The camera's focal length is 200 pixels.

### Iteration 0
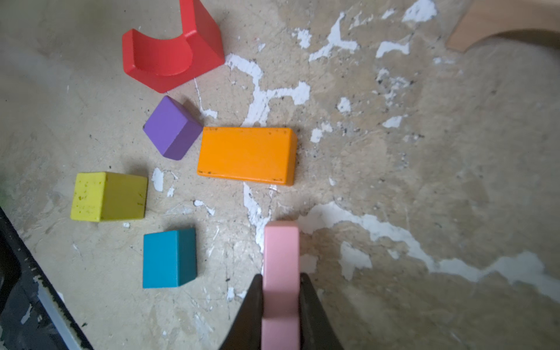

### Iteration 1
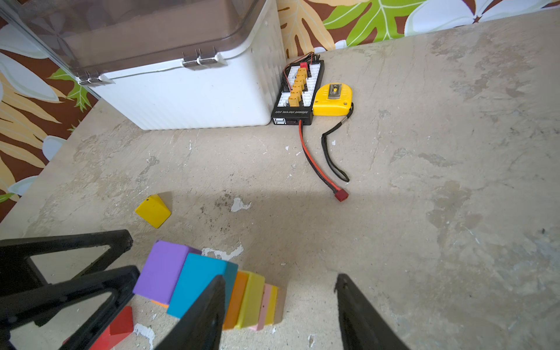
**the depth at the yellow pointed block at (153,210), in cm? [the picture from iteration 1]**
I'd estimate 30.2 centimetres.

